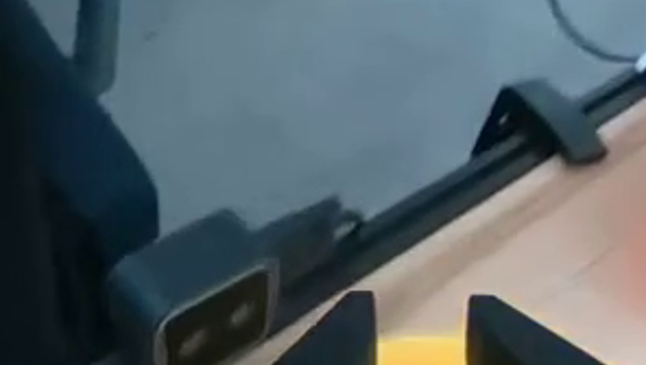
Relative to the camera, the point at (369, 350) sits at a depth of 8.6 centimeters.
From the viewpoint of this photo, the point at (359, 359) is 8.1 centimeters away.
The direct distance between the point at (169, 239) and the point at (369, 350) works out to 14.5 centimeters.
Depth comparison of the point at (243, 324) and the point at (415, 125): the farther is the point at (415, 125).
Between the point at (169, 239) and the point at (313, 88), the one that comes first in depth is the point at (169, 239).
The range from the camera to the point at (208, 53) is 173.5 centimeters.
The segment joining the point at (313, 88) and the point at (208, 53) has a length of 27.0 centimeters.
